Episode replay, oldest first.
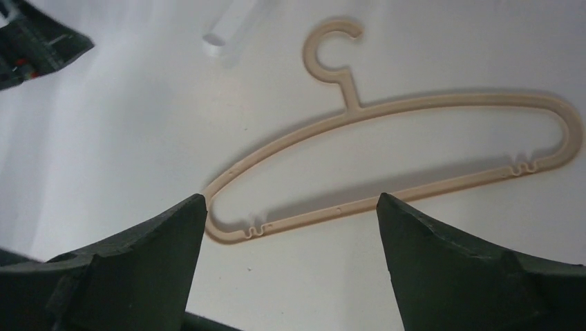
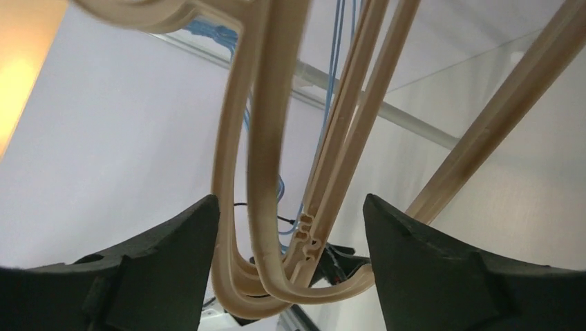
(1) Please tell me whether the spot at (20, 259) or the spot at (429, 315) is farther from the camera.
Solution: The spot at (20, 259)
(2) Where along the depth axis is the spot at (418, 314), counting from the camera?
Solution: 8.5 centimeters
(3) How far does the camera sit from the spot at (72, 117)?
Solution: 87.0 centimeters
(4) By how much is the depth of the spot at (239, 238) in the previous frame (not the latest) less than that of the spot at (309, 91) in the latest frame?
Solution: 71.3 centimeters
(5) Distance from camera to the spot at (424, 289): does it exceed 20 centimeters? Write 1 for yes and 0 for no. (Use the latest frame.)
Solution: 0
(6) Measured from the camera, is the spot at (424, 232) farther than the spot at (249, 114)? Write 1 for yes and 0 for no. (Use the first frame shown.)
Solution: 0
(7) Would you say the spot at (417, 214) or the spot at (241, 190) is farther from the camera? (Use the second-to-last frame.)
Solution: The spot at (241, 190)
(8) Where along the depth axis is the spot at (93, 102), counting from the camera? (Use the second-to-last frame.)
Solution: 41.4 centimeters
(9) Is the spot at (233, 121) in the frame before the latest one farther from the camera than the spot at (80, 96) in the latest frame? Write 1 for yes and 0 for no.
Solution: 0
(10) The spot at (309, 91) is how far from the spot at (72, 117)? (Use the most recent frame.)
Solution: 74.5 centimeters
